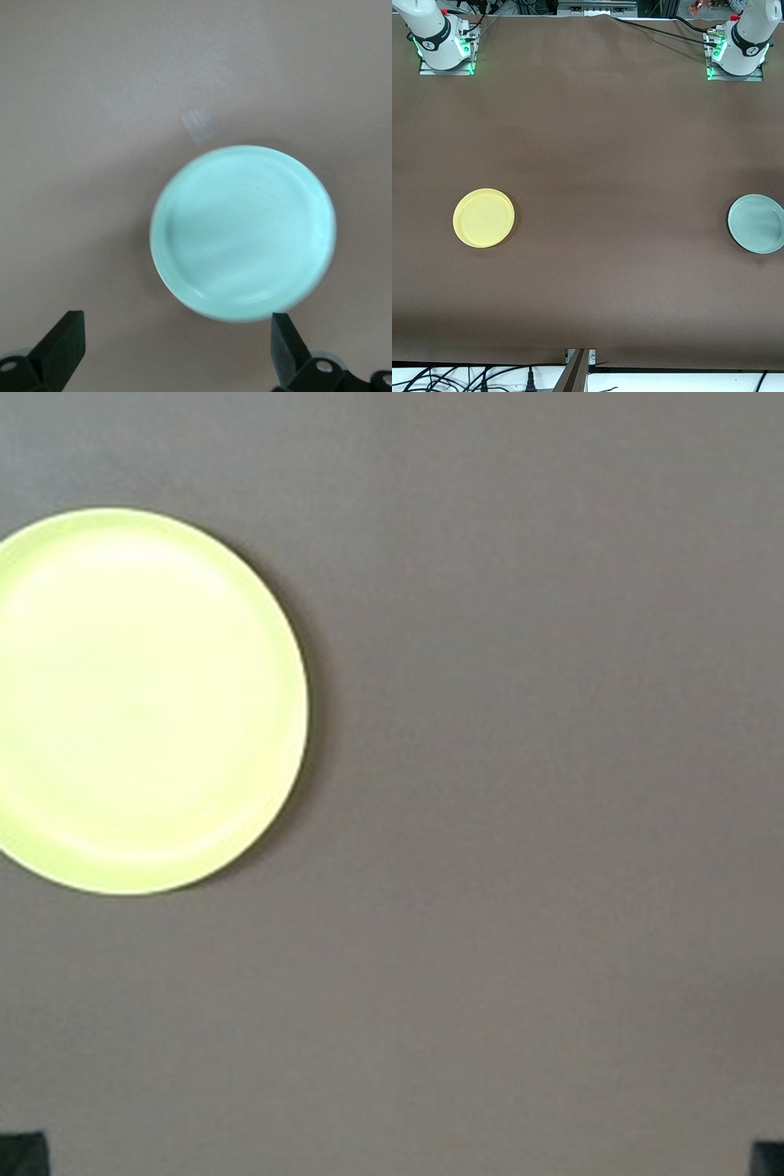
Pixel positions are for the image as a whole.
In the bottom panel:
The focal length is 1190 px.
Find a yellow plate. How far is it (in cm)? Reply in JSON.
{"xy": [120, 699], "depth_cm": 57.6}
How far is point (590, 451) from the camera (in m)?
0.559
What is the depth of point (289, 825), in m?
0.584
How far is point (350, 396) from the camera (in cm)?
56.1
